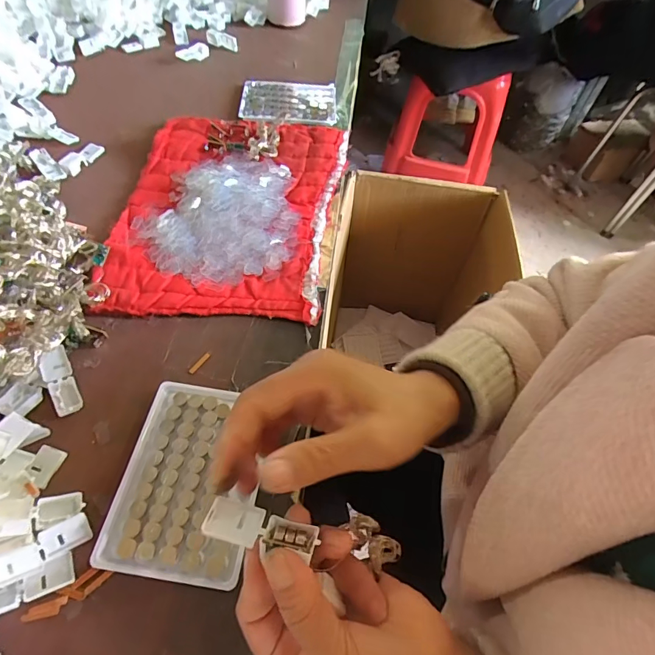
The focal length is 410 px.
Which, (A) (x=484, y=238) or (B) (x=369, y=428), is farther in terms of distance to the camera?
(A) (x=484, y=238)

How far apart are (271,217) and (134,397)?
0.23 meters

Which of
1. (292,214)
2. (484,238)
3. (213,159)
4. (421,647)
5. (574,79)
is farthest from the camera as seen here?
(574,79)

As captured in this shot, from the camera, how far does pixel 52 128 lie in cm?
51.1

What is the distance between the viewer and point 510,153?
175.4 cm

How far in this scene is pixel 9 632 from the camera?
247 mm

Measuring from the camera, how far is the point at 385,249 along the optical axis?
3.409ft

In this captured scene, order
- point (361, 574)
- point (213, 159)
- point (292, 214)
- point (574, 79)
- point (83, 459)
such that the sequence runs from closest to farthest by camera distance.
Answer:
point (361, 574), point (83, 459), point (292, 214), point (213, 159), point (574, 79)

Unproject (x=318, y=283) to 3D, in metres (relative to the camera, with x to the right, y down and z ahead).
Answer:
(-0.009, -0.043, 0.409)

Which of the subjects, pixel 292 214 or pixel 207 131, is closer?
pixel 292 214

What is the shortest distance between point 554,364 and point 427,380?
0.234 feet

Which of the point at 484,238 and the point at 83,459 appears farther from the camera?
the point at 484,238

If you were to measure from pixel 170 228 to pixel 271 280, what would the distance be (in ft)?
0.39

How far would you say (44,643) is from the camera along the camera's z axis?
0.25 metres

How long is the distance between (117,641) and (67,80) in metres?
0.68

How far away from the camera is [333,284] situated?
3.560ft

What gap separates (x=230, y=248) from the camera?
41.6 cm

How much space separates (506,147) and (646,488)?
6.266 ft

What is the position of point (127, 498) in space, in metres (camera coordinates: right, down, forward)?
(-0.136, 0.117, 0.281)

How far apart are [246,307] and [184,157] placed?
0.23 m

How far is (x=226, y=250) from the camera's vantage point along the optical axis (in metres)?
0.41

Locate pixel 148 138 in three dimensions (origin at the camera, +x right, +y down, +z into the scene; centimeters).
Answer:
(-22.5, -23.8, 52.1)

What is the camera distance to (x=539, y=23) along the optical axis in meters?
1.09
